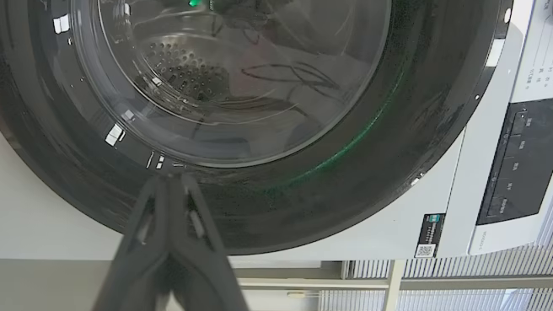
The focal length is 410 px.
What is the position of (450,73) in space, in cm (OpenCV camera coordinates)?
(13.4, -6.5, 35.1)

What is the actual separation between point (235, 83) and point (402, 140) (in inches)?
6.02

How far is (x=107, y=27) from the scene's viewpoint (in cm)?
35.0

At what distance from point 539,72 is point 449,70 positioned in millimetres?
118

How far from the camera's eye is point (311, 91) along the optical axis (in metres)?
0.39

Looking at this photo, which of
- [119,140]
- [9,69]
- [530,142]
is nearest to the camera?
[9,69]

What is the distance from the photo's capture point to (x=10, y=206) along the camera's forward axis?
42.9 cm

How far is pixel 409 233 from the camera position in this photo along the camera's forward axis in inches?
19.73

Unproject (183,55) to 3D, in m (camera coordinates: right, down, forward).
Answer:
(-0.087, -0.095, 0.374)

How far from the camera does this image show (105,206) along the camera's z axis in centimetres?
39.2

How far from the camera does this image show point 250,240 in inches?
16.11

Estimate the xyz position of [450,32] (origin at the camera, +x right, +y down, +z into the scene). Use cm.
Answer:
(13.1, -9.5, 33.8)

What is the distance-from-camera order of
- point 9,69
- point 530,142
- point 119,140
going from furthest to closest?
point 530,142
point 119,140
point 9,69

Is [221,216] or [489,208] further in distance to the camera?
[489,208]

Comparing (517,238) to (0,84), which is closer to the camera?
(0,84)

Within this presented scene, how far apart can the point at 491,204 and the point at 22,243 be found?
537 millimetres

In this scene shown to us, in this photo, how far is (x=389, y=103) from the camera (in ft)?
1.23

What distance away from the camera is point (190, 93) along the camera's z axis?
390mm

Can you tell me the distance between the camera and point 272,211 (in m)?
0.41

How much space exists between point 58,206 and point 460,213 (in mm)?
442

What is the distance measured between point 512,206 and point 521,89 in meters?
0.14

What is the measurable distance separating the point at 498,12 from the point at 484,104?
0.12 meters

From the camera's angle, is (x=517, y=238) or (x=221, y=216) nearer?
(x=221, y=216)
